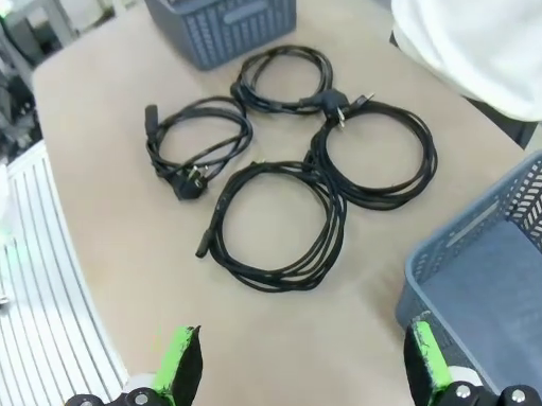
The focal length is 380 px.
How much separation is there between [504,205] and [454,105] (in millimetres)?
220

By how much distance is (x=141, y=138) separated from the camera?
1.869 feet

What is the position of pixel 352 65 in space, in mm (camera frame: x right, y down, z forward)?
(131, -227, 593)

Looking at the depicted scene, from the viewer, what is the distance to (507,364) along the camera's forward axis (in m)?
0.33

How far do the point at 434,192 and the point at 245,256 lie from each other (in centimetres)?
24.7

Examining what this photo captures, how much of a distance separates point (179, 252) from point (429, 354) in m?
0.39

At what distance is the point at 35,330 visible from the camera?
0.58 m

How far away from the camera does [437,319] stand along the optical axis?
26.2 cm

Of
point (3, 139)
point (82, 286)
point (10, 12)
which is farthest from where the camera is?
point (3, 139)

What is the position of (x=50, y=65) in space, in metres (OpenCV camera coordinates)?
(-0.512, -0.322, 0.747)

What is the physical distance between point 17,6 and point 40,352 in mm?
1332

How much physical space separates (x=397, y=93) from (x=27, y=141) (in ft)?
6.34

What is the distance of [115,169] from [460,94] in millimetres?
548

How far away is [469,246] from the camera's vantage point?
0.41m

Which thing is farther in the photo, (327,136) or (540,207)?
(327,136)

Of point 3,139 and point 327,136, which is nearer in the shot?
point 327,136

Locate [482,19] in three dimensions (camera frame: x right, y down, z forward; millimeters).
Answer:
(292, -266, 442)

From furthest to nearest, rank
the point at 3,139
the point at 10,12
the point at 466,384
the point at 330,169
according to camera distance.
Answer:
1. the point at 3,139
2. the point at 10,12
3. the point at 330,169
4. the point at 466,384

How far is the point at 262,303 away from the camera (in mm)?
413

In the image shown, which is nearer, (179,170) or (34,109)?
(179,170)

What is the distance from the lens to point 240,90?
55.9cm

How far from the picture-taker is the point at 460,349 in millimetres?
250

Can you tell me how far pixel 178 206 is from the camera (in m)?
0.49
